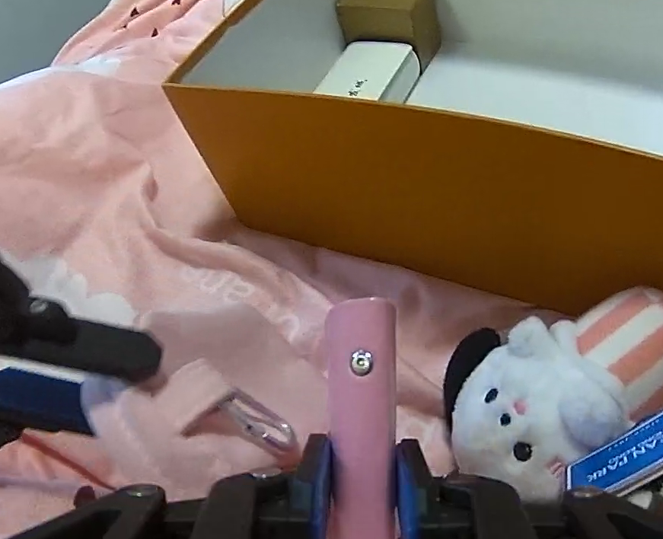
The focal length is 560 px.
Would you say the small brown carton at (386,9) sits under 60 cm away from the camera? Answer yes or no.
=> Yes
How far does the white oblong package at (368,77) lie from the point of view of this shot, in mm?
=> ~363 mm
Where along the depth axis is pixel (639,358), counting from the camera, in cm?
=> ~19.0 cm
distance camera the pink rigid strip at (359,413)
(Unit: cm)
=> ~12.5 cm
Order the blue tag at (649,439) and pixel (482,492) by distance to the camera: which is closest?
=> Pixel (482,492)
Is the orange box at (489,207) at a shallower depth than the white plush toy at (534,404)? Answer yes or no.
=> No
